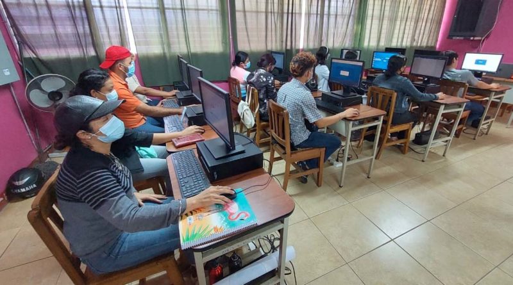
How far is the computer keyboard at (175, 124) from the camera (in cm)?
191.4
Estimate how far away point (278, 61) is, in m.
3.98
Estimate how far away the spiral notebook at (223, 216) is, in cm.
86.4
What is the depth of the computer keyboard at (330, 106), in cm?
228.0
